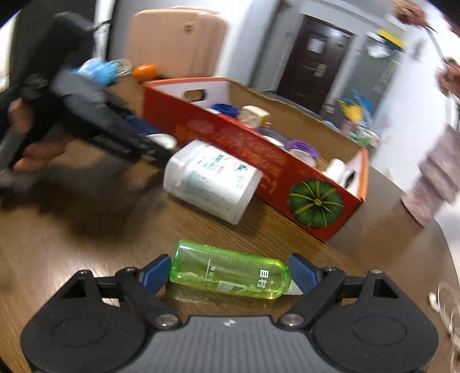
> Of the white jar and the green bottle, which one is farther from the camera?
the white jar
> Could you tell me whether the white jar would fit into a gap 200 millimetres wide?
yep
